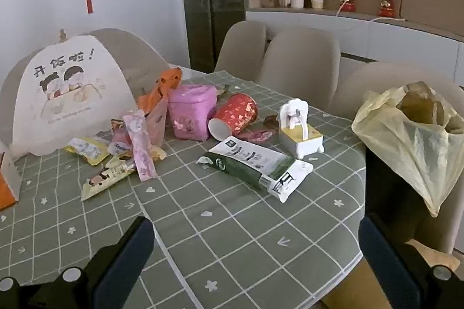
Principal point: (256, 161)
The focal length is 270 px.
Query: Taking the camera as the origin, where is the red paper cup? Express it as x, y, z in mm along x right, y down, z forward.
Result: (-28, -68, 483)
